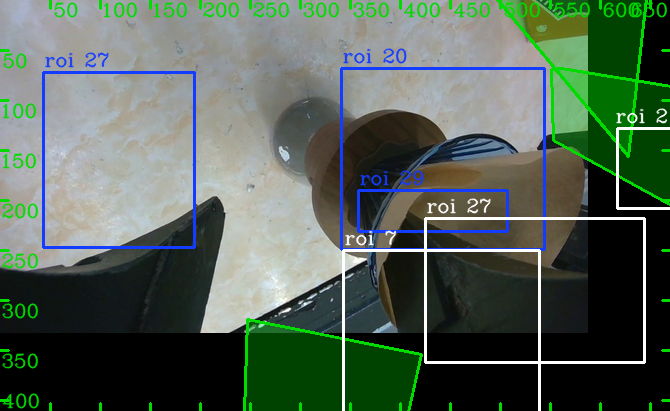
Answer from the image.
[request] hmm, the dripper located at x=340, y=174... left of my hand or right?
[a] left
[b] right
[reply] [b]
